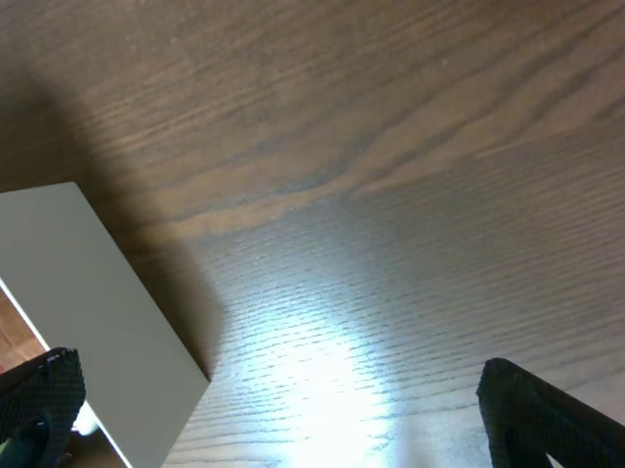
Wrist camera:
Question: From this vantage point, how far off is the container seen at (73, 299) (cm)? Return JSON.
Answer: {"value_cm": 26}

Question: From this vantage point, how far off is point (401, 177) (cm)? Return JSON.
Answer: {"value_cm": 27}

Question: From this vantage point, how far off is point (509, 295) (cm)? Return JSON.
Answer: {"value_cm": 28}

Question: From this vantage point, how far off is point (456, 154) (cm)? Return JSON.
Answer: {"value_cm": 27}

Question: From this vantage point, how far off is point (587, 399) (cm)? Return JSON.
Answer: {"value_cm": 29}

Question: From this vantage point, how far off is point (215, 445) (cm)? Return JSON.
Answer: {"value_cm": 33}

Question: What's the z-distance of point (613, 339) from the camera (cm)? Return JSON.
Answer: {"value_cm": 28}

